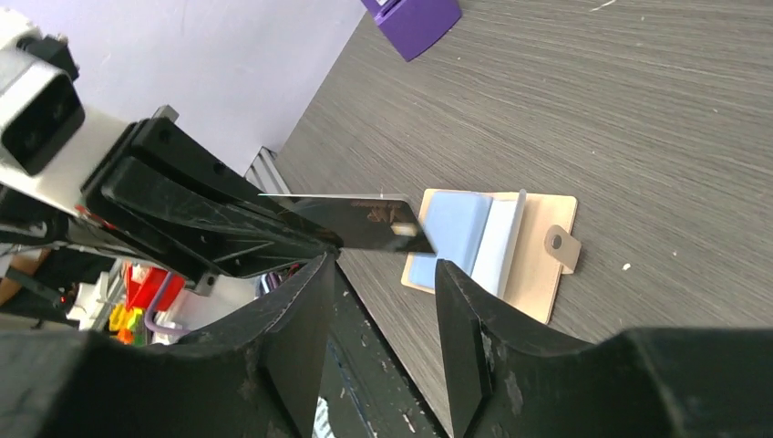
- Are the gripper fingertips closer than 0.03 m to the black card? (Y/N)
- N
